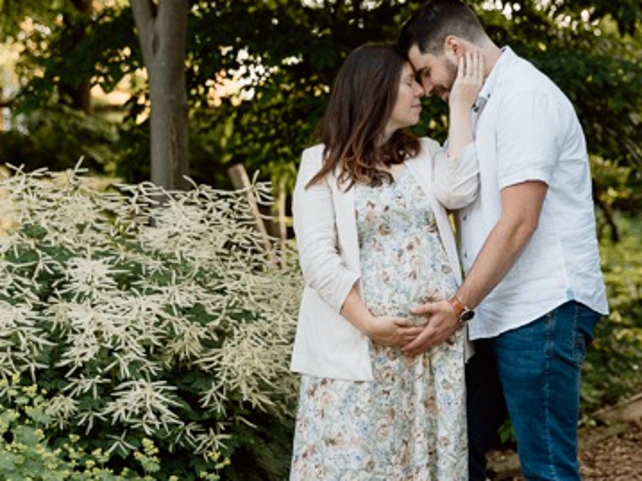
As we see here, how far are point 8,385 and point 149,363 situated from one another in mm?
434

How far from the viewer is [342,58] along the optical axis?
249 inches

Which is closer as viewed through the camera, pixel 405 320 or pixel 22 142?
pixel 405 320

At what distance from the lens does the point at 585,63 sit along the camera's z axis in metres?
6.44

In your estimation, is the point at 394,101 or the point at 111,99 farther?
the point at 111,99

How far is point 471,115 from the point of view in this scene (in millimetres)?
3767

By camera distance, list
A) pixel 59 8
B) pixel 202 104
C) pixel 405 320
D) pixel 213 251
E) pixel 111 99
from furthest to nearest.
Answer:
pixel 111 99 → pixel 59 8 → pixel 202 104 → pixel 213 251 → pixel 405 320

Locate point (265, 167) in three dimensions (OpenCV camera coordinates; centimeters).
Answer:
(-32, -42, 765)

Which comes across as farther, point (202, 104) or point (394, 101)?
point (202, 104)

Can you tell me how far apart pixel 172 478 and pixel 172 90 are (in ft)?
7.33

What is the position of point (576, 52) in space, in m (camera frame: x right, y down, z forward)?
(1.30, -0.95, 6.61)

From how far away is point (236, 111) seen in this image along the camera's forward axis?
722 cm

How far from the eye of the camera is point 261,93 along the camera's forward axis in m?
6.94

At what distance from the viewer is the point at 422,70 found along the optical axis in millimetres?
3833

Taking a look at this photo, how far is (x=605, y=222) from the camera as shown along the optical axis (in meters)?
17.5

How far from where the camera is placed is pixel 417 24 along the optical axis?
383 cm

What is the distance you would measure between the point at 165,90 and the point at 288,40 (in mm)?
813

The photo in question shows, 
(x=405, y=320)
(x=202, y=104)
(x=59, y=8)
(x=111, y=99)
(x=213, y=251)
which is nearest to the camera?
(x=405, y=320)

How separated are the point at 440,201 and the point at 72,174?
172 cm

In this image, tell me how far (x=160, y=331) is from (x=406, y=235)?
1017 millimetres

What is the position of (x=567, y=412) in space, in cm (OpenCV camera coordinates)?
(71, 49, 372)

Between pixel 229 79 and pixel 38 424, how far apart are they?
123 inches

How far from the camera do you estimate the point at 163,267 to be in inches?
184
